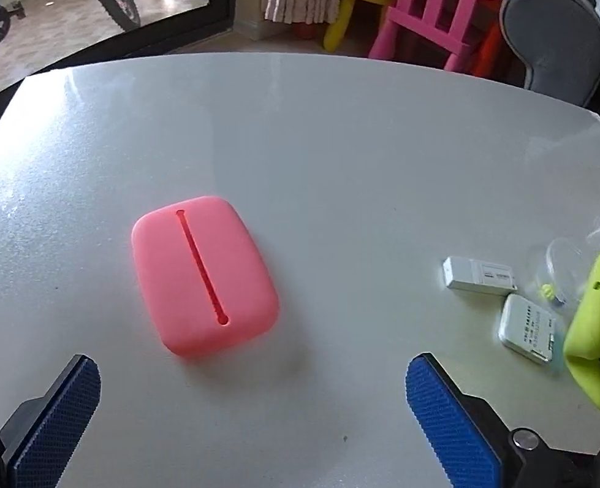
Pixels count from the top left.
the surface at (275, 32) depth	1304 millimetres
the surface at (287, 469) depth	161 millimetres
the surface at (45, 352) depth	169 millimetres
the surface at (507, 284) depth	236 millimetres
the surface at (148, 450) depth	154 millimetres
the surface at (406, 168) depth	295 millimetres
